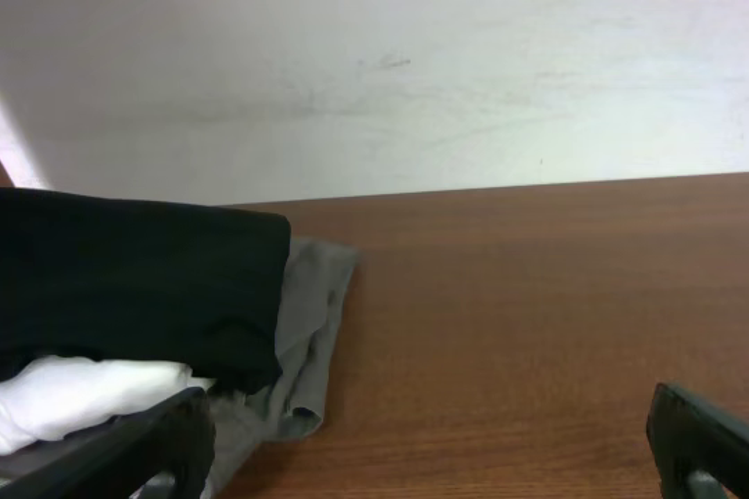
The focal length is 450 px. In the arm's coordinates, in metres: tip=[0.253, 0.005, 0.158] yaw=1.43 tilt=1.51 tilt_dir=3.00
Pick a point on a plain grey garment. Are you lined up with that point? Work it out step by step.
Plain grey garment: pixel (276, 416)
Where the gripper would land if lowered straight down: below the image
Error right in the image: about -0.105 m
Error up in the image: about 0.122 m
Image right, in the arm's axes = (cos(yaw), sin(yaw)) = (cos(1.43), sin(1.43)) = (0.140, 0.990)
Image up, in the arm's axes = (-sin(yaw), cos(yaw)) = (-0.990, 0.140)
Move = error right * image right + error up * image up = -0.105 * (0.140, 0.990) + 0.122 * (-0.990, 0.140) = (-0.135, -0.087) m
New position = tip + move = (0.253, 0.005) + (-0.135, -0.087) = (0.118, -0.082) m
Length of the move = sqrt((-0.135)^2 + (-0.087)^2) = 0.161 m
Lined up (within 0.02 m)? 0.161 >= 0.02, so no
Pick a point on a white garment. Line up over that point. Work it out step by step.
White garment: pixel (67, 394)
Where the gripper would land if lowered straight down: below the image
Error right in the image: about -0.202 m
Error up in the image: about 0.103 m
Image right, in the arm's axes = (cos(yaw), sin(yaw)) = (cos(1.43), sin(1.43)) = (0.140, 0.990)
Image up, in the arm's axes = (-sin(yaw), cos(yaw)) = (-0.990, 0.140)
Move = error right * image right + error up * image up = -0.202 * (0.140, 0.990) + 0.103 * (-0.990, 0.140) = (-0.130, -0.186) m
New position = tip + move = (0.253, 0.005) + (-0.130, -0.186) = (0.123, -0.181) m
Length of the move = sqrt((-0.130)^2 + (-0.186)^2) = 0.227 m
Lined up before moving (within 0.02 m)? 0.227 >= 0.02, so no
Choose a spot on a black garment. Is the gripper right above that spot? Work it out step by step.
Black garment: pixel (132, 279)
Where the gripper would land if lowered straight down: below the image
Error right in the image: about -0.192 m
Error up in the image: about 0.166 m
Image right, in the arm's axes = (cos(yaw), sin(yaw)) = (cos(1.43), sin(1.43)) = (0.140, 0.990)
Image up, in the arm's axes = (-sin(yaw), cos(yaw)) = (-0.990, 0.140)
Move = error right * image right + error up * image up = -0.192 * (0.140, 0.990) + 0.166 * (-0.990, 0.140) = (-0.191, -0.167) m
New position = tip + move = (0.253, 0.005) + (-0.191, -0.167) = (0.062, -0.162) m
Length of the move = sqrt((-0.191)^2 + (-0.167)^2) = 0.254 m
Lined up (within 0.02 m)? 0.254 >= 0.02, so no
